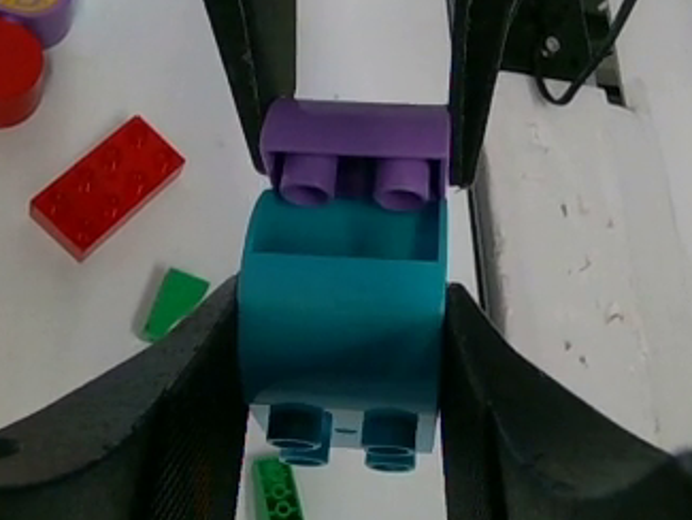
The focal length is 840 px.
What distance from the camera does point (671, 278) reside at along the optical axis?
503 mm

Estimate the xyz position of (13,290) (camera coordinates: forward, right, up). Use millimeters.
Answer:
(362, -141, -13)

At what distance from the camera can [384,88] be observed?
459 millimetres

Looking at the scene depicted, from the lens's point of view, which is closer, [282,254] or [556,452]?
[556,452]

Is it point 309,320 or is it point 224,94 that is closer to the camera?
point 309,320

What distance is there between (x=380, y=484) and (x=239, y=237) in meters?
0.134

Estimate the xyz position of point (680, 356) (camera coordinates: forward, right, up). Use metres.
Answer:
(0.487, 0.197, -0.057)

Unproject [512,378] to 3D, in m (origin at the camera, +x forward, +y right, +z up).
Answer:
(0.099, 0.020, -0.014)

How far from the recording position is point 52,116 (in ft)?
1.274

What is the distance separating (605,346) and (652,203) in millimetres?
110

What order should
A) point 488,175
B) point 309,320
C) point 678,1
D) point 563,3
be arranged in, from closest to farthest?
point 309,320 < point 488,175 < point 563,3 < point 678,1

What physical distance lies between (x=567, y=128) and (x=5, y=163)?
1.023 ft

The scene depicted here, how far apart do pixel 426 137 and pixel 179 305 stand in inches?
10.02

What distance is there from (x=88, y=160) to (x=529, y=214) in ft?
0.783

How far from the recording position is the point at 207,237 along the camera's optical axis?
1.311 ft

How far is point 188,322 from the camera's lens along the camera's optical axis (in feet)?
0.403

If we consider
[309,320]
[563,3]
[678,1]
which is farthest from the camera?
[678,1]

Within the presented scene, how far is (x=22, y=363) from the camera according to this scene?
356 millimetres

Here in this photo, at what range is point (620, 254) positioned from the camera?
1.587 feet

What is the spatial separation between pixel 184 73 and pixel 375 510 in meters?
0.231

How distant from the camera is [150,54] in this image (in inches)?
16.32

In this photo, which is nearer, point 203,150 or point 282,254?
point 282,254

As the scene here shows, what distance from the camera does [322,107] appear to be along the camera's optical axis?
139 millimetres
